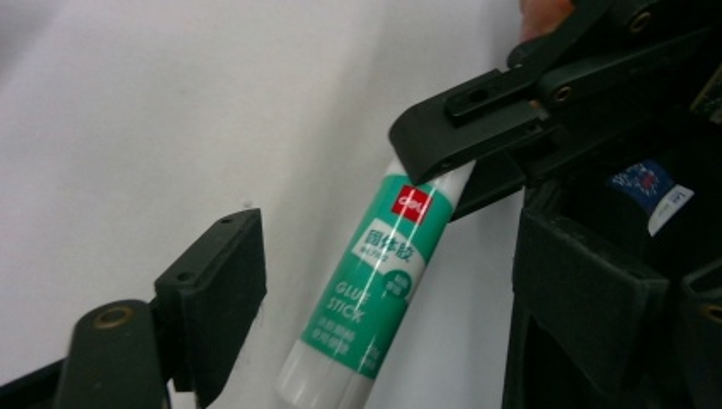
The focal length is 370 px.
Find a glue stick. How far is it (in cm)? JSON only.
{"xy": [334, 360], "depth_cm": 9.5}
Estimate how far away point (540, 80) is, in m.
0.102
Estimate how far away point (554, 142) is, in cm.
14.0
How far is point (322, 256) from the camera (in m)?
0.170
